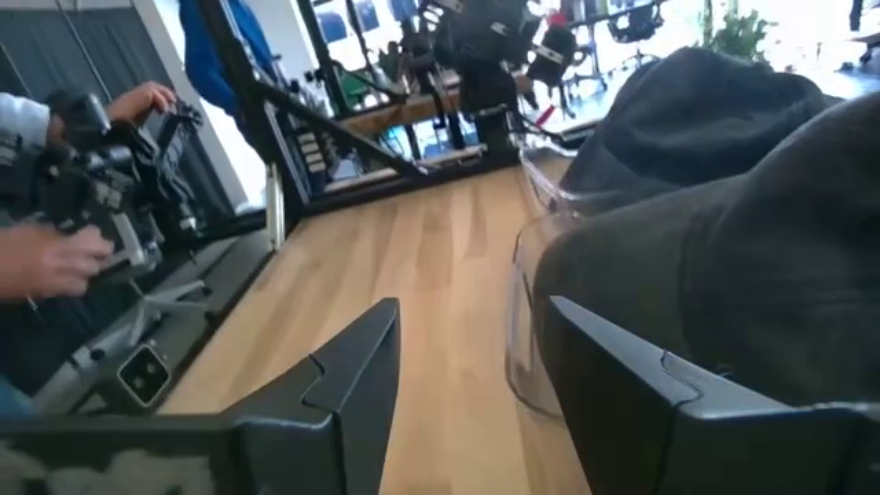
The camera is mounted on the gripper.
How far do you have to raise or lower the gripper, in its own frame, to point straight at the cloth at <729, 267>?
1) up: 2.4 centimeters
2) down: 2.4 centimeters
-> 2) down: 2.4 centimeters
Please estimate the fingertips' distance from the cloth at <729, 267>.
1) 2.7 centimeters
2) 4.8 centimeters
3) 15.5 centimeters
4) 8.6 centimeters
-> 3) 15.5 centimeters
